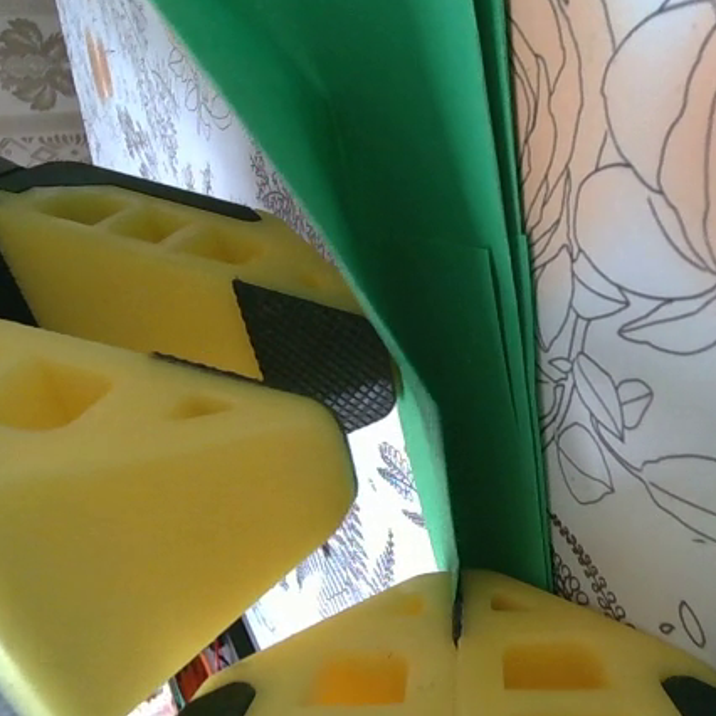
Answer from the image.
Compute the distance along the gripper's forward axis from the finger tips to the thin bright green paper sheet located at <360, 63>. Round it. ~2 cm
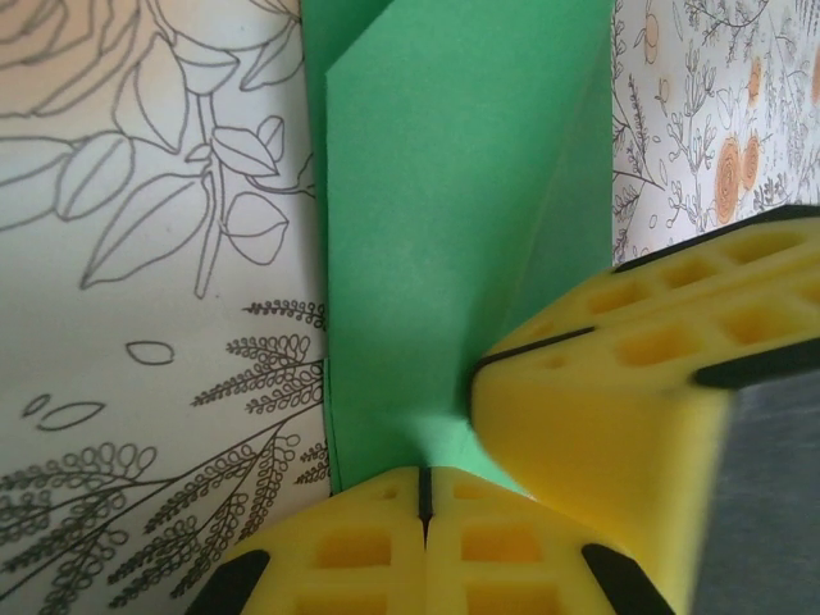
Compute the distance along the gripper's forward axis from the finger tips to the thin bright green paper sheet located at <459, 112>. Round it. ~2 cm
